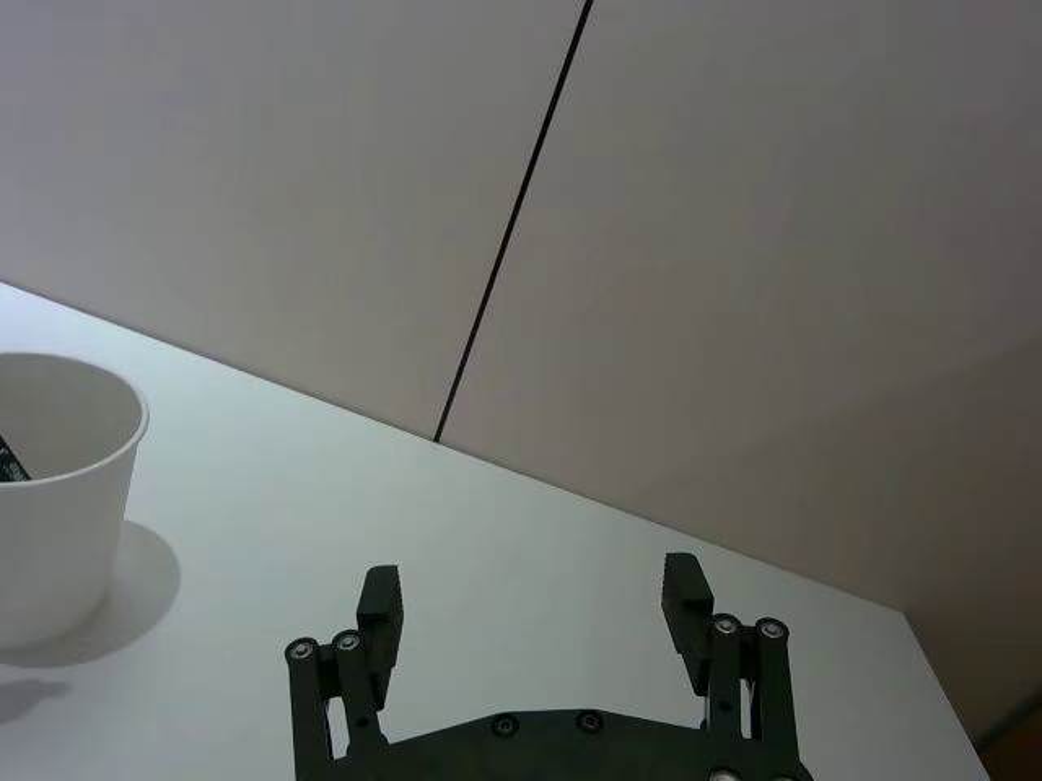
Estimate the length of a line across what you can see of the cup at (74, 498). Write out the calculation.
Real size ≈ 12.7 cm
Edges: (74, 358), (74, 625)
Size in the image = 625 − 358 = 267 px
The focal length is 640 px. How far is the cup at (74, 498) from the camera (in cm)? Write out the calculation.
Distance = focal length × real size / size in the image = 640 × 12.7 / 267 = 30.4 cm
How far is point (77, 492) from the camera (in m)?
0.247
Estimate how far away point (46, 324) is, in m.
0.485
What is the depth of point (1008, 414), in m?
0.457
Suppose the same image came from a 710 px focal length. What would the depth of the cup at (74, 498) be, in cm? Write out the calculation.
Distance = focal length × real size / size in the image = 710 × 12.7 / 267 = 33.8 cm
